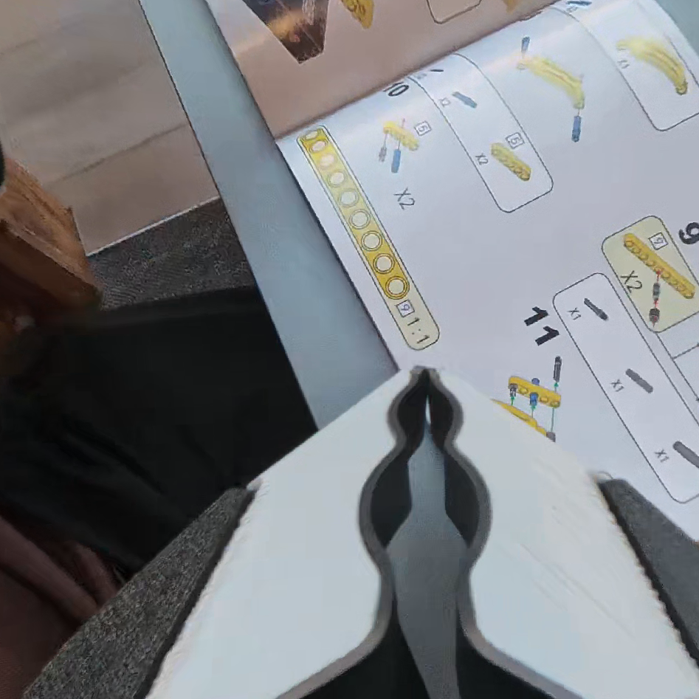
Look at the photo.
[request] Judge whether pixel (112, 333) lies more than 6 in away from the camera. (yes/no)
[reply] Yes.
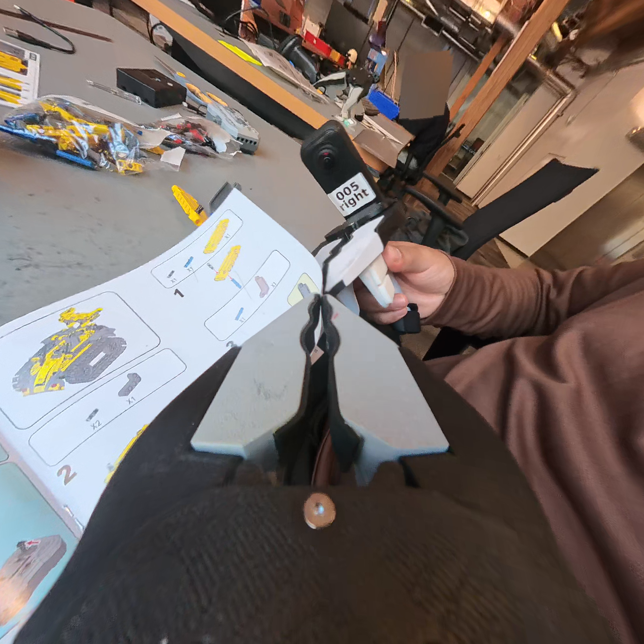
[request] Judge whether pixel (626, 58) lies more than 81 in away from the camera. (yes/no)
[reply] Yes.
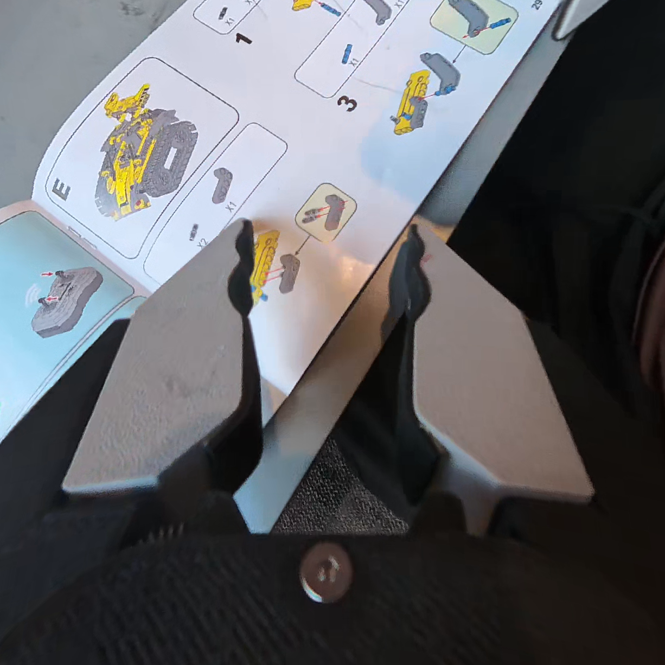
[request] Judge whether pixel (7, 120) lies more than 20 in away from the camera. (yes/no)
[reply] No.
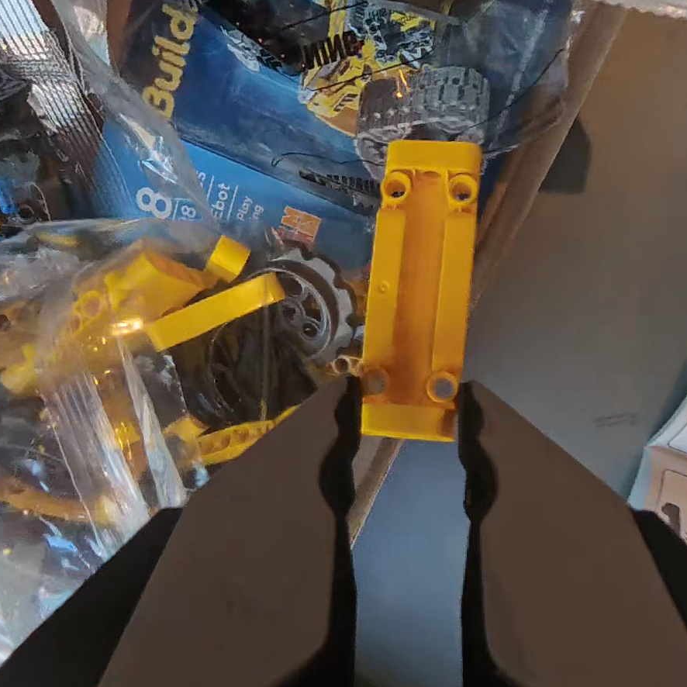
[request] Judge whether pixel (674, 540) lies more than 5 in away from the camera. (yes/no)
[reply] No.
